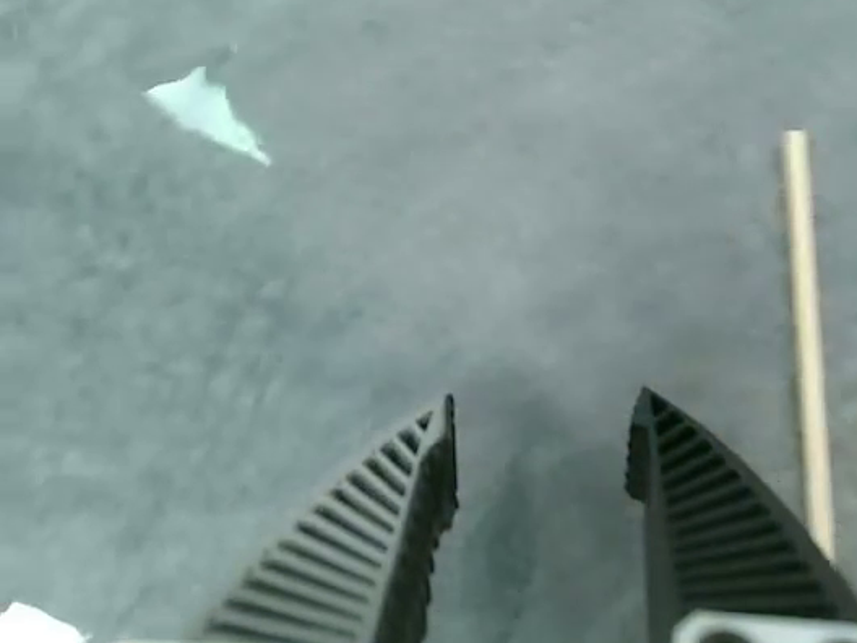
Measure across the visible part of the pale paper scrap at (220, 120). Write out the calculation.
Real size ≈ 3.3 cm
Edge pixels: (175, 81), (269, 163)
Size in pixels = sqrt((269 - 175)^2 + (163 - 81)^2) = 125 px
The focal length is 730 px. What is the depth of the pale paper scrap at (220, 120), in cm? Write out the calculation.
Depth = focal length * real size / size in pixels = 730 * 3.3 / 125 = 19.3 cm
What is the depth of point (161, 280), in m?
0.18
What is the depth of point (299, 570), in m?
0.09
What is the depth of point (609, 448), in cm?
18.5
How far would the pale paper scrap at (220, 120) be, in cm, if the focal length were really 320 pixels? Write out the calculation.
Depth = focal length * real size / size in pixels = 320 * 3.3 / 125 = 8.4 cm
